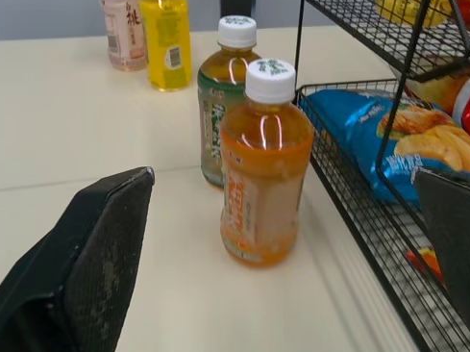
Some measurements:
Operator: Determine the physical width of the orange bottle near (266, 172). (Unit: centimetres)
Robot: 5.5
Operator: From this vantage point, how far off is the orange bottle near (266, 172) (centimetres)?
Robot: 22.9
